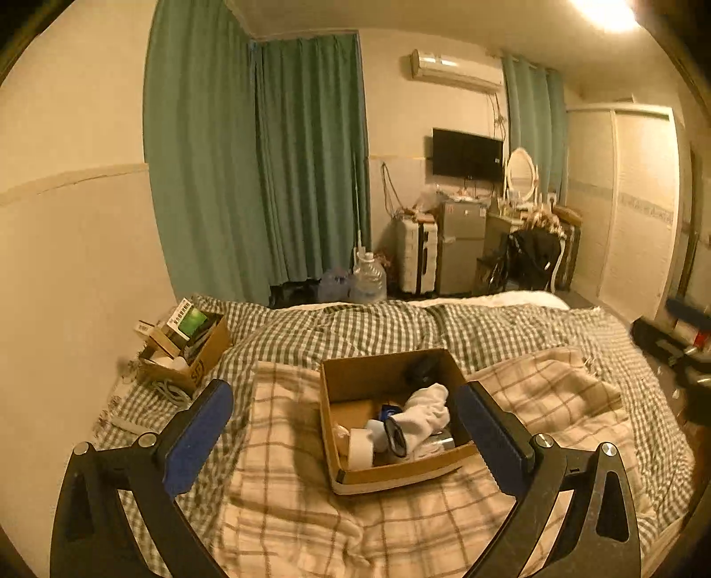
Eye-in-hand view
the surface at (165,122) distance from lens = 0.71 m.
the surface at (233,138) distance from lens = 1.43 m.
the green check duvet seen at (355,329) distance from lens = 0.61 m.
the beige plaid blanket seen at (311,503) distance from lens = 0.27 m.
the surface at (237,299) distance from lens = 1.60 m.
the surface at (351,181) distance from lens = 2.26 m.
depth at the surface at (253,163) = 1.95 m.
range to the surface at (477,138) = 1.94 m.
